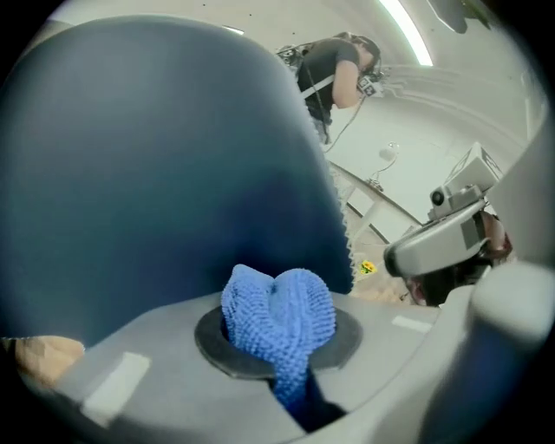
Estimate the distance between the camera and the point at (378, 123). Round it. Approx. 2.2 m.
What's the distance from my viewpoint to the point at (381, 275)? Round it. Approx. 1.2 m.
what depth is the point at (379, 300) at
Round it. Approx. 0.9 m.
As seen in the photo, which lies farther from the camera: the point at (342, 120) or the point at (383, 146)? The point at (342, 120).
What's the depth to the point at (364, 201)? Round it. Approx. 2.7 m.
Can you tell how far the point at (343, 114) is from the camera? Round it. Approx. 3.0 m.
